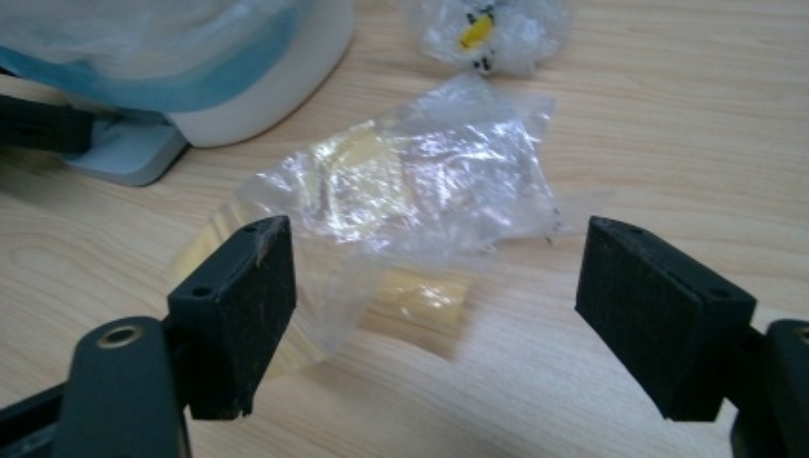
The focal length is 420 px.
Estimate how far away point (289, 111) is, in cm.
25.0
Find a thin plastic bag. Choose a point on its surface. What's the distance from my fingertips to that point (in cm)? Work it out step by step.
Where the fingertips would meet: at (436, 252), depth ≈ 11.2 cm
Thin plastic bag: at (493, 35), depth ≈ 22.9 cm
Forward = object depth - fingertip depth = 22.9 - 11.2 = 11.7 cm
Right of the fingertips ≈ 4.1 cm
Down from the fingertips ≈ -11.4 cm
Total distance = sqrt(forward^2 + right^2 + down^2) = sqrt(11.7^2 + 4.1^2 + (-11.4)^2) = 16.8 cm
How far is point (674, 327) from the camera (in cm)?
7.1
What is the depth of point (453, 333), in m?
0.157
